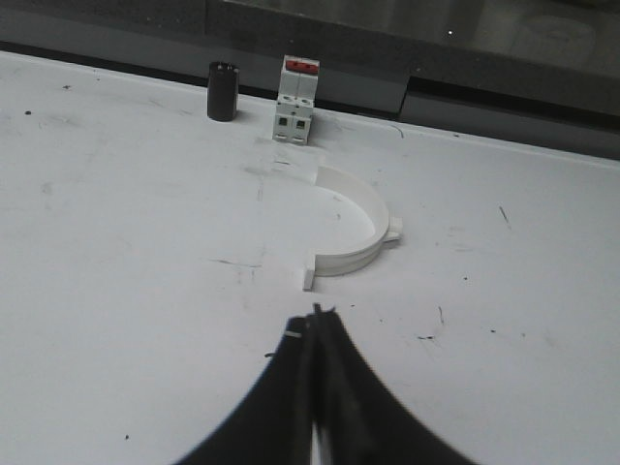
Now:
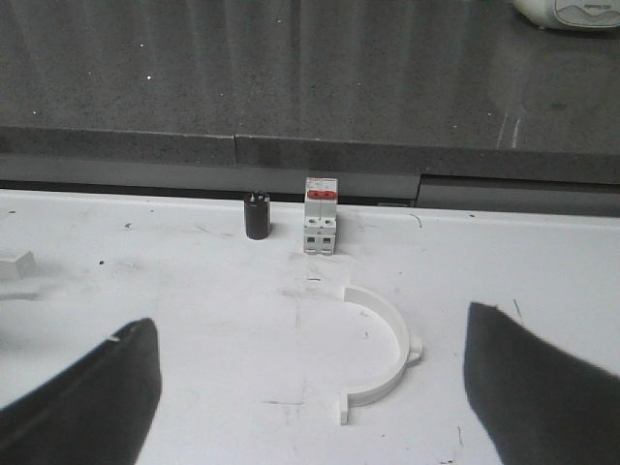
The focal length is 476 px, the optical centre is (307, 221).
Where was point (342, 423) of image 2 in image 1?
[305, 289]
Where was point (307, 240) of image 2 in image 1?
[278, 122]
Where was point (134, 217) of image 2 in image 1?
[75, 81]
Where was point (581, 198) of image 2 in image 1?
[569, 131]
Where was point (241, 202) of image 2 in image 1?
[206, 84]
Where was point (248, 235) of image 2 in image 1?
[210, 116]
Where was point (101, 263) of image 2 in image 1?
[27, 113]
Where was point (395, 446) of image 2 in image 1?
[366, 316]
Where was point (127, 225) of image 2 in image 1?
[66, 86]
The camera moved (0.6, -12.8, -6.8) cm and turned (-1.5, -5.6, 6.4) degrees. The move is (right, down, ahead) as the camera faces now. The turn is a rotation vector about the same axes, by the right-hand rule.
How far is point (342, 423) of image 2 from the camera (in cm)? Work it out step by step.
Match in image 1: (305, 289)
Lens distortion: small
Without the rotation = (305, 289) rotated by (1.5, 5.6, -6.4) degrees = (358, 274)
Disparity in y = 274 - 423 = -149 px
Pixels from centre = 274 - 221 = 53 px
Depth = (focal length × move down - pixels from centre × move ahead) / disparity = (476 × (-12.8) - 53 × (-6.8)) / (-149) = (-6092.8 - (-360.4)) / (-149) = -5732.4 / (-149) = 38.5 cm
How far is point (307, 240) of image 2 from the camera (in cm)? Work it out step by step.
Match in image 1: (278, 122)
Lens distortion: small
Without the rotation = (278, 122) rotated by (1.5, 5.6, -6.4) degrees = (313, 110)
Disparity in y = 110 - 240 = -130 px
Pixels from centre = 110 - 221 = -111 px
Depth = (focal length × move down - pixels from centre × move ahead) / disparity = (476 × (-12.8) - (-111) × (-6.8)) / (-130) = (-6092.8 - 754.8) / (-130) = -6847.6 / (-130) = 52.7 cm
